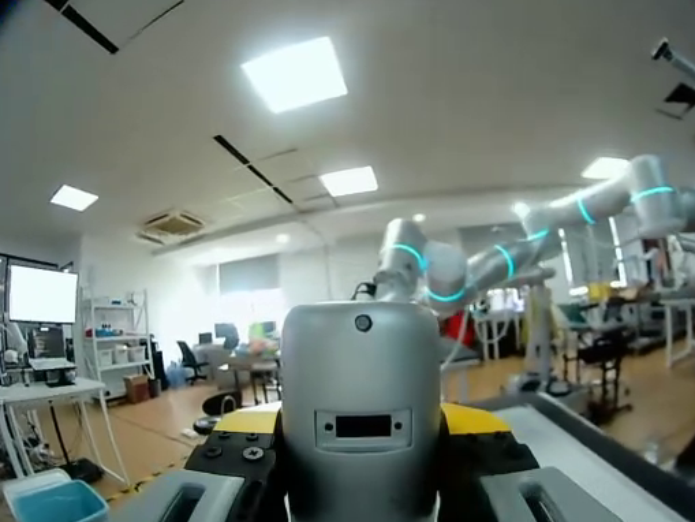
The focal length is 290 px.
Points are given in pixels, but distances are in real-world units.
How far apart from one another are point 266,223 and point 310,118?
239.3cm

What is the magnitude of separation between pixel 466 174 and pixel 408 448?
3.815 metres

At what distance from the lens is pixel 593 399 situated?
152.4cm

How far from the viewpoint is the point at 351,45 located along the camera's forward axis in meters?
1.471

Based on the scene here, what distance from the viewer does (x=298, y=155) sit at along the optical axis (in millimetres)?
2746

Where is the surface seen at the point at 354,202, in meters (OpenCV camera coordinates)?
(0.092, -0.834, 4.102)

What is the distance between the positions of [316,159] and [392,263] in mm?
2543

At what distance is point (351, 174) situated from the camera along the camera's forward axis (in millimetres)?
3226

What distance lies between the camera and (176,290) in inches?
192.92

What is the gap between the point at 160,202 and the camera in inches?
120.12

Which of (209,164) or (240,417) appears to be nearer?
(240,417)

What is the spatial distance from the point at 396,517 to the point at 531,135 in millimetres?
3356

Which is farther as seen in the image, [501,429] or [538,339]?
[538,339]

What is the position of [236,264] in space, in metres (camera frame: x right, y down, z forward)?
(-2.162, 0.043, 5.374)

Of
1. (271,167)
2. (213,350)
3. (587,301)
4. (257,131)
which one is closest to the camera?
(257,131)

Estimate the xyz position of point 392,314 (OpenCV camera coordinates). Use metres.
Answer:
(0.013, 0.015, 0.080)

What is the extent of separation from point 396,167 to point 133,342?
4770 mm

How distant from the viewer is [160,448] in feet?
5.686

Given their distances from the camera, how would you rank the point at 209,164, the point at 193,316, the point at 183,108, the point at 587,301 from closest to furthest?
the point at 183,108 → the point at 209,164 → the point at 587,301 → the point at 193,316

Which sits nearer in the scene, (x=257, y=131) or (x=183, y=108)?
(x=183, y=108)

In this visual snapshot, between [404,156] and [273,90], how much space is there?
1.687 metres

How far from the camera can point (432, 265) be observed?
62.5 cm

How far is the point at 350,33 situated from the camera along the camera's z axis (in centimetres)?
136.6
